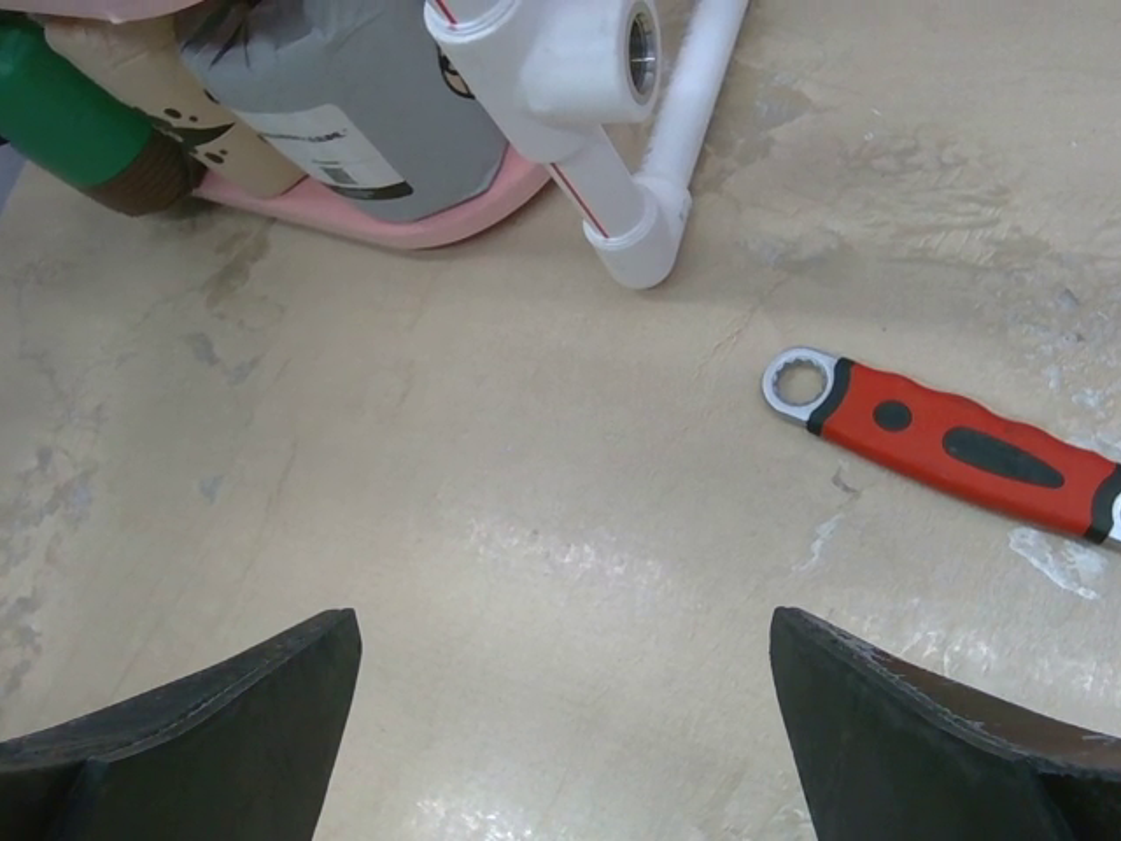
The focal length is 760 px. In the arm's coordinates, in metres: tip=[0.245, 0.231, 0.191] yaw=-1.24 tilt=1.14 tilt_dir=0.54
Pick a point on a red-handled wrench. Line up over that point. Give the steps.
Red-handled wrench: at (904, 424)
Going straight down, the gripper lands at: (740, 667)
Error right in the picture ≈ 0.074 m
Error up in the picture ≈ 0.087 m
Picture right, in the arm's axes = (cos(yaw), sin(yaw)) = (cos(-1.24), sin(-1.24)) = (0.325, -0.946)
Picture up, in the arm's axes = (-sin(yaw), cos(yaw)) = (0.946, 0.325)
Move = error right * picture right + error up * picture up = 0.074 * (0.325, -0.946) + 0.087 * (0.946, 0.325) = (0.106, -0.042) m
Target = tip + move = (0.245, 0.231) + (0.106, -0.042) = (0.351, 0.189) m
Length of the move = sqrt(0.106^2 + (-0.042)^2) = 0.114 m
Lined up before the move (within 0.02 m)? 0.114 >= 0.02, so no
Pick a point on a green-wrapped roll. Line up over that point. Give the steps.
Green-wrapped roll: at (2, 83)
Going straight down, the gripper lands at: (740, 667)
Error right in the picture ≈ -0.323 m
Error up in the picture ≈ 0.288 m
Picture right, in the arm's axes = (cos(yaw), sin(yaw)) = (cos(-1.24), sin(-1.24)) = (0.325, -0.946)
Picture up, in the arm's axes = (-sin(yaw), cos(yaw)) = (0.946, 0.325)
Move = error right * picture right + error up * picture up = -0.323 * (0.325, -0.946) + 0.288 * (0.946, 0.325) = (0.167, 0.399) m
Target = tip + move = (0.245, 0.231) + (0.167, 0.399) = (0.412, 0.630) m
Length of the move = sqrt(0.167^2 + 0.399^2) = 0.433 m
Lined up before the move (within 0.02 m)? 0.433 >= 0.02, so no
